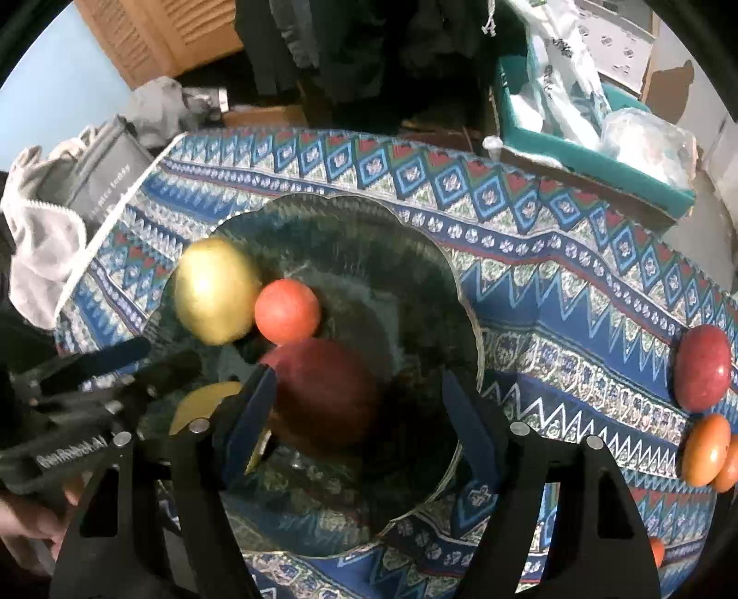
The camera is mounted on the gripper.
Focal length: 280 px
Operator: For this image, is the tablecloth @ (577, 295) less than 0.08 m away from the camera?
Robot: No
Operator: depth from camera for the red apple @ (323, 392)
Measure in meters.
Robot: Roughly 0.128 m
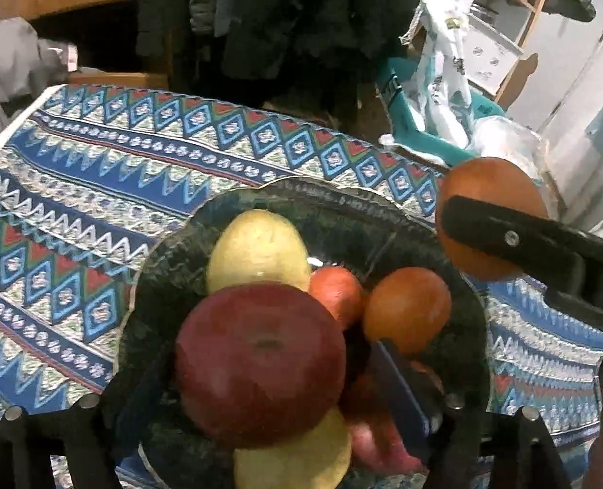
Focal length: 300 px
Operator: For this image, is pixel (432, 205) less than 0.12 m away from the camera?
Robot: No
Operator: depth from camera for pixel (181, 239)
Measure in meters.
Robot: Roughly 0.177 m
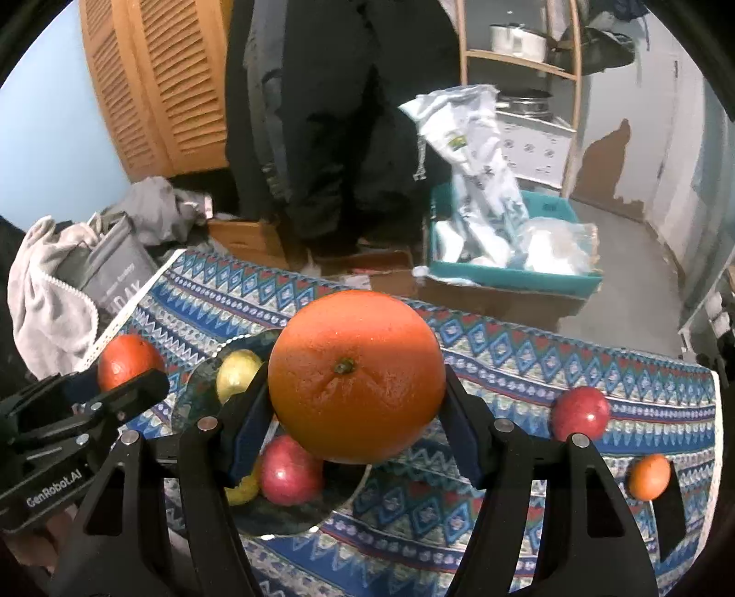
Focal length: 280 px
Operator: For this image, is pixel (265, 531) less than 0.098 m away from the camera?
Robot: No
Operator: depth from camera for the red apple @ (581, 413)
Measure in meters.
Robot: Roughly 0.200 m
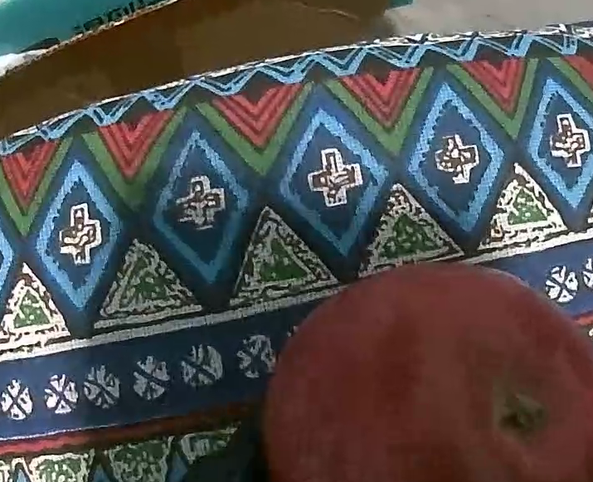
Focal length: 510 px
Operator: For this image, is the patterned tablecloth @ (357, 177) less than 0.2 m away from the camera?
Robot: Yes
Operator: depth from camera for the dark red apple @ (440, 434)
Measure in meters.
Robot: Roughly 0.066 m
